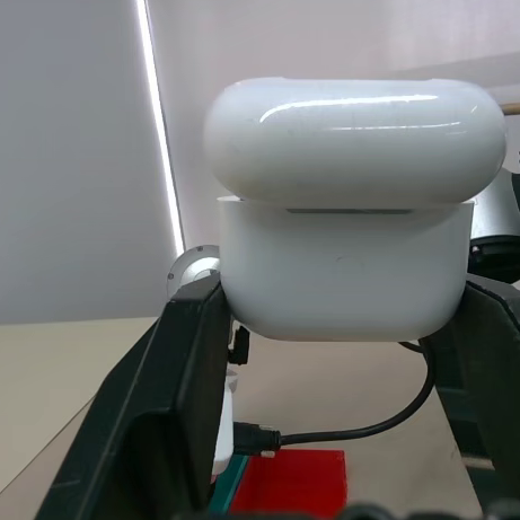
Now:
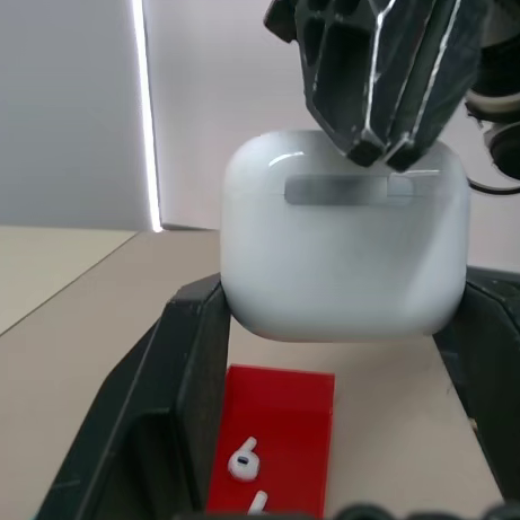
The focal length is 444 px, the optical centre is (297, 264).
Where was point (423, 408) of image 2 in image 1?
[431, 473]
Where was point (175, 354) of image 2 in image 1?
on the gripper
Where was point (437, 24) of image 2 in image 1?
moved
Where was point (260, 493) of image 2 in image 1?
out of view
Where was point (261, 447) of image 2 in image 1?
out of view
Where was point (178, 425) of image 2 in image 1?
on the gripper
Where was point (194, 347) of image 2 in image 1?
on the gripper
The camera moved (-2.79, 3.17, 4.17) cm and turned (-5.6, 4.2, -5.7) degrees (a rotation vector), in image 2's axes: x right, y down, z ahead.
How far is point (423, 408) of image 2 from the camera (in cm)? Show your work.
In image 1: (431, 473)
Lens distortion: small
Corrected for the turn = (431, 473) rotated by (5.6, -4.2, 5.7) degrees = (374, 429)
Parallax in x = 374 - 423 = -49 px
Pixels from centre = 374 - 297 = 77 px
Depth = (focal length * move right - pixels from centre * move ahead) / parallax = (444 * (-2.79) - 77 * 4.17) / (-49) = (-1238.76 - 321.09) / (-49) = -1559.85 / (-49) = 31.8 cm
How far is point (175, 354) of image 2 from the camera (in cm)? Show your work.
In image 1: it moves with the camera, so can't triangulate
Estimated depth ≈ 6.7 cm
